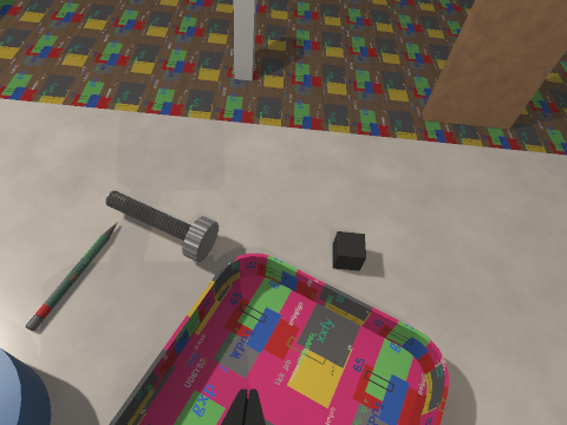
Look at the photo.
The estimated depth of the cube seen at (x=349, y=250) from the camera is 35.4cm.
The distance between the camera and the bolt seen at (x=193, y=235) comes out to 33.7cm.
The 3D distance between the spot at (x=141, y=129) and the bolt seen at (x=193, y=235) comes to 18.0cm.
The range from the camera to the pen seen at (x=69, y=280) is 33.5cm.
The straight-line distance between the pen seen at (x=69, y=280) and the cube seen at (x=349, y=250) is 23.5cm.
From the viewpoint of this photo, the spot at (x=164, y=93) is 176.2cm away.
